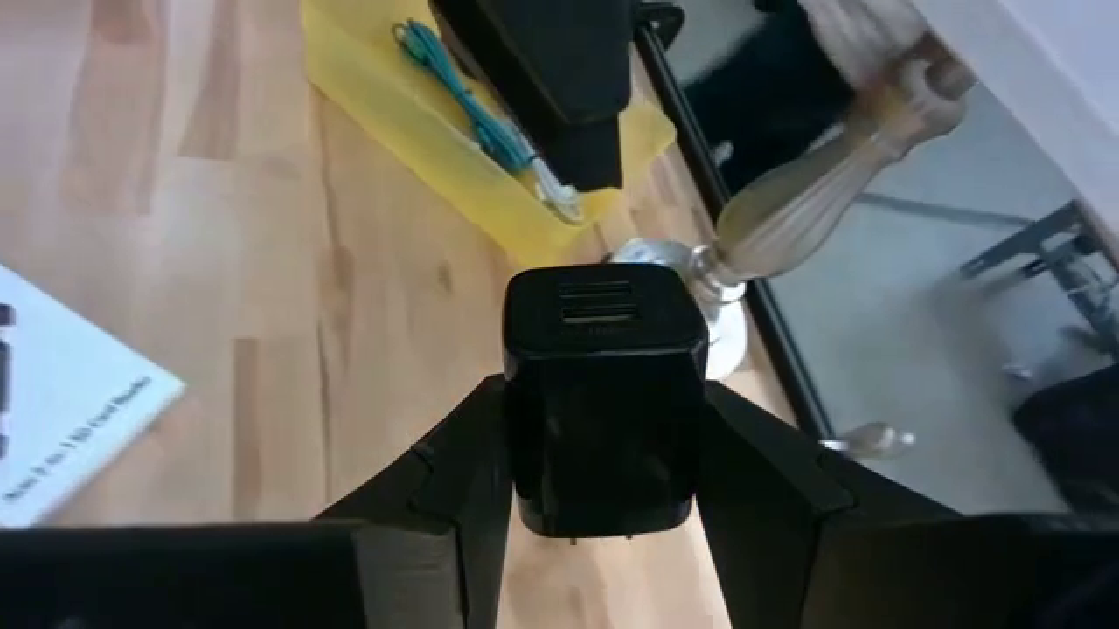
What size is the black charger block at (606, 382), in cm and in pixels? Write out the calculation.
Actual size ≈ 4.8 cm
Opposite edges: (602, 264), (613, 534)
Size in the image = √((613 - 602)² + (534 - 264)²) = 270 px
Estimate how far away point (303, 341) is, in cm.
33.2
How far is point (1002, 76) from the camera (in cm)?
15.5
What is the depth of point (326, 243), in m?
0.369
